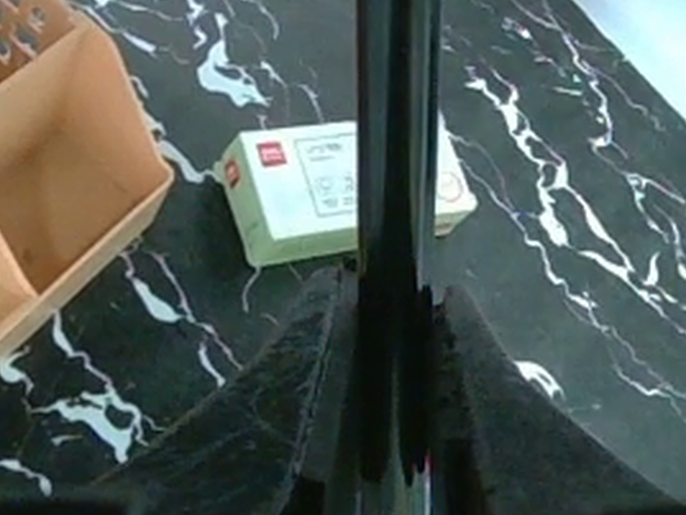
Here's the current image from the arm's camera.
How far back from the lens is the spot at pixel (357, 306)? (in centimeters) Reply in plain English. Roughly 12.8 cm.
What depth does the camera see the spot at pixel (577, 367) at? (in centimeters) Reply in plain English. That's 57.5 cm.
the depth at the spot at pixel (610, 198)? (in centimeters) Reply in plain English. Approximately 63.2 cm.
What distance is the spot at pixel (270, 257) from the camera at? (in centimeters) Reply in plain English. The depth is 52.4 cm.
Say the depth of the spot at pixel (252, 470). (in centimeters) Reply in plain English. 8.5 cm or so.
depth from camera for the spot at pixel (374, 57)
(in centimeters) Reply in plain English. 10.5 cm or so.
